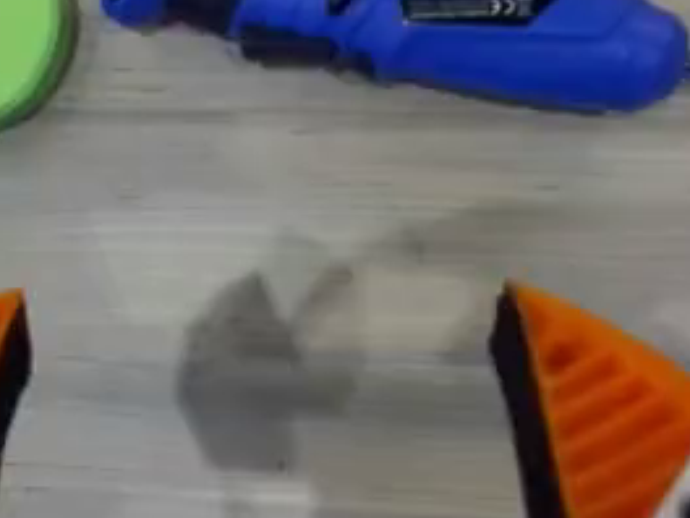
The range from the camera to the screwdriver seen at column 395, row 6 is 32 cm.
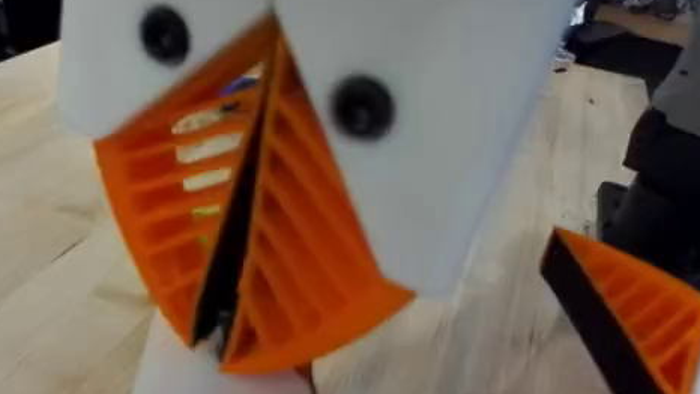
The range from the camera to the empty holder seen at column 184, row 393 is 11 cm.
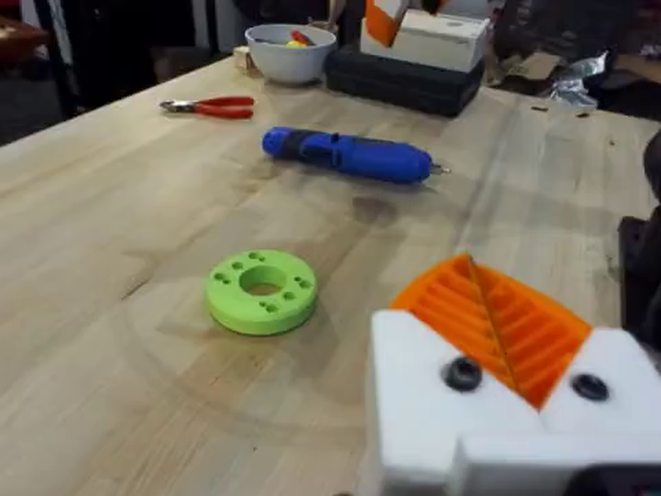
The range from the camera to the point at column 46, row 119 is 275 cm.
